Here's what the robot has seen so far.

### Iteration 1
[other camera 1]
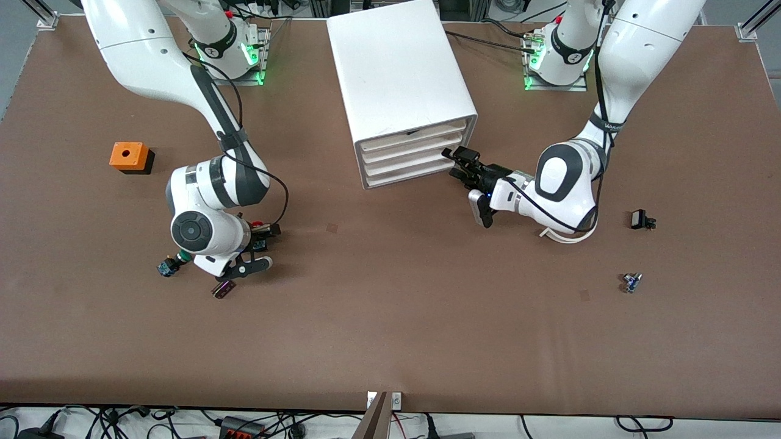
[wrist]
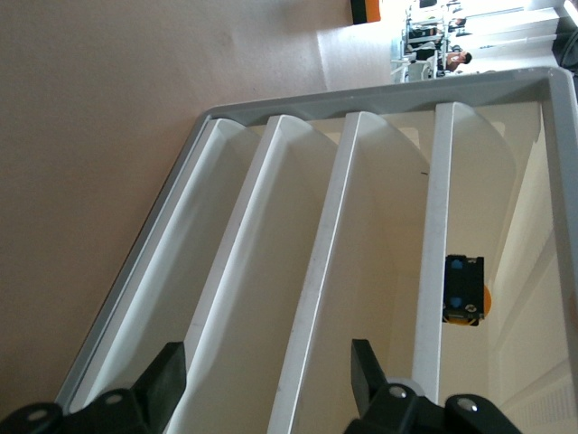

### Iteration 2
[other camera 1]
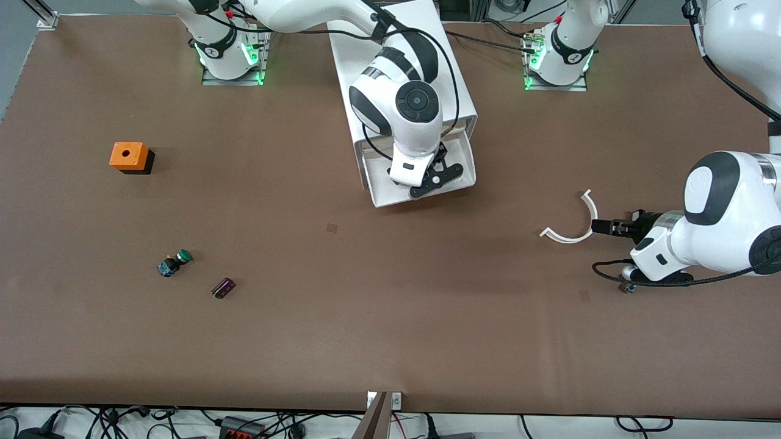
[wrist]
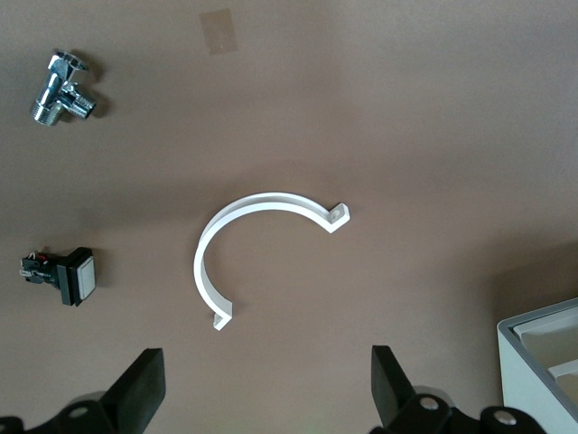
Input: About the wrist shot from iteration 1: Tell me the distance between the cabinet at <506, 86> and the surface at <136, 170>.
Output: approximately 10.7 inches
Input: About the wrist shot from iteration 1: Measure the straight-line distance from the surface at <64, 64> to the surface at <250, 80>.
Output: approximately 9.2 inches
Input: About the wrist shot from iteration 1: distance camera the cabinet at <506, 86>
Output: approximately 9.2 inches
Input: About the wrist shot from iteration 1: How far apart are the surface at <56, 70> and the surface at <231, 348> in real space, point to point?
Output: approximately 8.1 inches
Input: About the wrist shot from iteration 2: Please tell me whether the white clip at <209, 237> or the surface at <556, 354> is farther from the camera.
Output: the surface at <556, 354>
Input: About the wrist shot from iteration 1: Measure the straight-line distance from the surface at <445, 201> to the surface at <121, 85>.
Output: approximately 9.4 inches
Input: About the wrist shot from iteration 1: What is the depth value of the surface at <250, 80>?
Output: approximately 16.5 inches
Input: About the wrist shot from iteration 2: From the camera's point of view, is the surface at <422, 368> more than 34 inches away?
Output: no
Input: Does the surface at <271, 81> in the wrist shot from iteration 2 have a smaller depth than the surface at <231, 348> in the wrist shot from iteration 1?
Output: no
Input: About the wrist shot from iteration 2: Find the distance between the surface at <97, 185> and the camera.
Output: approximately 12.6 inches
